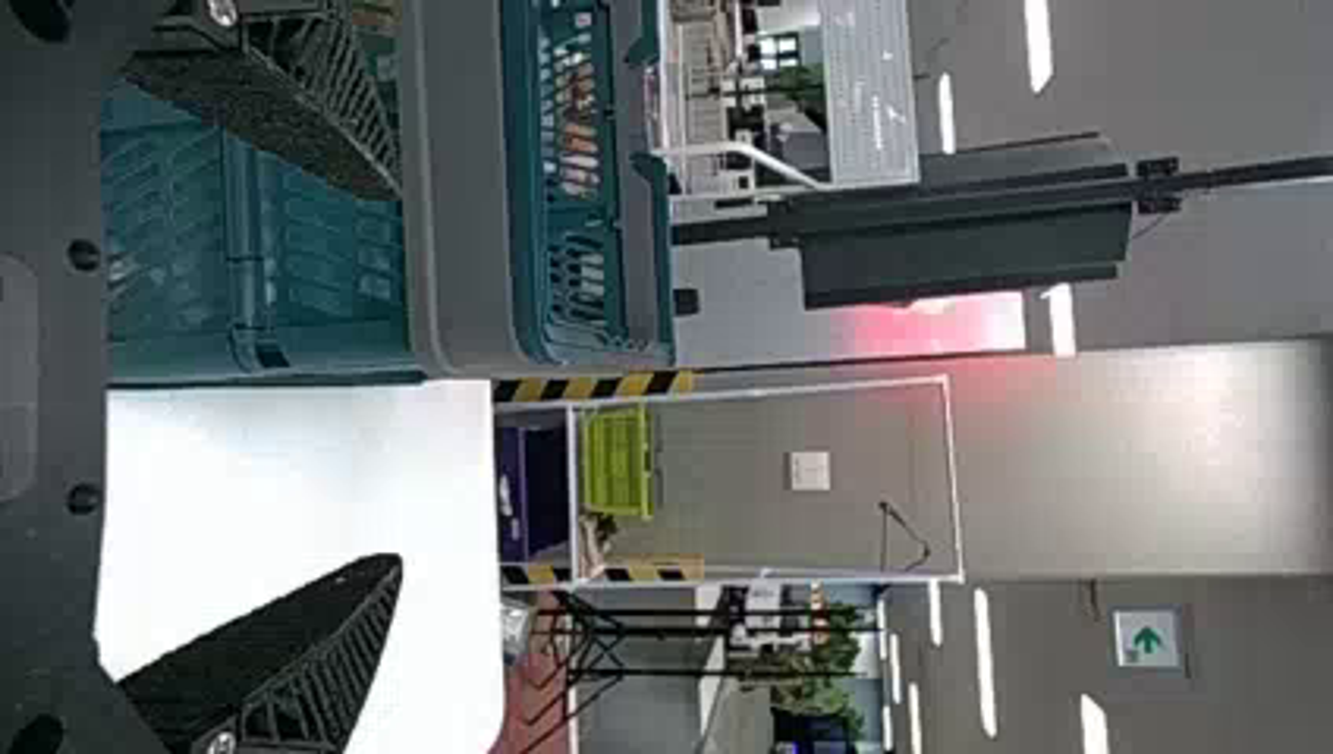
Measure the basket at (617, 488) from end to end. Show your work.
True size ≈ 31.0 cm
Endpoints: (616, 409), (616, 513)
Apparent size = 513 - 409 = 104 px
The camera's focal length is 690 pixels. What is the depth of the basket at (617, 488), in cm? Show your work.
Distance = focal length · true size / apparent size = 690 · 31.0 / 104 = 205.7 cm
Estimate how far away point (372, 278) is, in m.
0.303
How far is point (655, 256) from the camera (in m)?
0.572
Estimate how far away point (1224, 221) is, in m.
2.447
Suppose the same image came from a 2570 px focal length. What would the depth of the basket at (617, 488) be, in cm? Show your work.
Distance = focal length · true size / apparent size = 2570 · 31.0 / 104 = 766.1 cm
